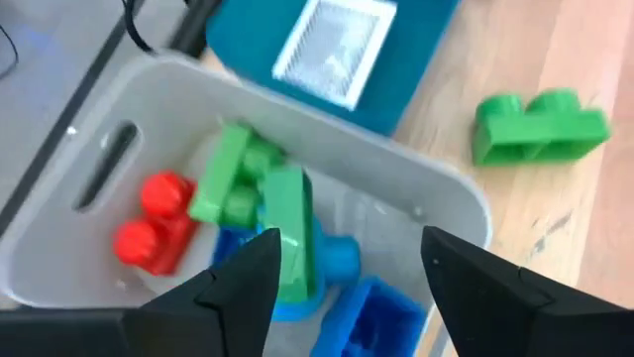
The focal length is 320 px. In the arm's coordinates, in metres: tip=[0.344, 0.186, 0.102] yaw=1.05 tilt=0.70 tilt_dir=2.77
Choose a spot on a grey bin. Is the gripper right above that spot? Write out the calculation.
Grey bin: at (435, 193)
Spot straight below the gripper: (354, 259)
Gap right in the picture ≈ 0.041 m
Gap up in the picture ≈ 0.029 m
Picture right, in the arm's axes = (cos(yaw), sin(yaw)) = (cos(1.05), sin(1.05)) = (0.498, 0.867)
Picture up, in the arm's axes = (-sin(yaw), cos(yaw)) = (-0.867, 0.498)
Move = gap right × picture right + gap up × picture up = 0.041 × (0.498, 0.867) + 0.029 × (-0.867, 0.498) = (-0.005, 0.050) m
New position = tip + move = (0.344, 0.186) + (-0.005, 0.050) = (0.339, 0.236) m
Length of the move = √((-0.005)² + 0.050²) = 0.050 m
Lined up (within 0.02 m)? 0.050 ≥ 0.02, so no
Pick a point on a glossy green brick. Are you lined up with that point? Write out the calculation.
Glossy green brick: at (292, 233)
Spot straight below the gripper: (354, 259)
Gap right in the picture ≈ -0.027 m
Gap up in the picture ≈ 0.009 m
Picture right, in the arm's axes = (cos(yaw), sin(yaw)) = (cos(1.05), sin(1.05)) = (0.498, 0.867)
Picture up, in the arm's axes = (-sin(yaw), cos(yaw)) = (-0.867, 0.498)
Move = gap right × picture right + gap up × picture up = -0.027 × (0.498, 0.867) + 0.009 × (-0.867, 0.498) = (-0.021, -0.019) m
New position = tip + move = (0.344, 0.186) + (-0.021, -0.019) = (0.323, 0.167) m
Length of the move = √((-0.021)² + (-0.019)²) = 0.028 m
Lined up (within 0.02 m)? 0.028 ≥ 0.02, so no
